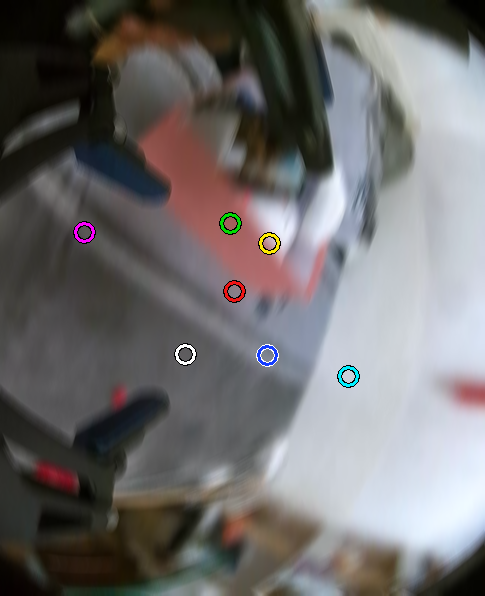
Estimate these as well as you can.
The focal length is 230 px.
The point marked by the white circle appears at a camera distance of 30.1 centimetres.
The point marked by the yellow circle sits 26.1 centimetres from the camera.
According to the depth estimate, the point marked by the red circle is 35.8 centimetres from the camera.
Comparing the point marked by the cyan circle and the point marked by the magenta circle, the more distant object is the point marked by the cyan circle.
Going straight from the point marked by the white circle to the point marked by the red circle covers 12.2 centimetres.
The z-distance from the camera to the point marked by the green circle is 25.7 centimetres.
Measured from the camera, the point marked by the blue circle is 44.4 centimetres away.
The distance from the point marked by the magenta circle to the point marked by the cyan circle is 73.8 centimetres.
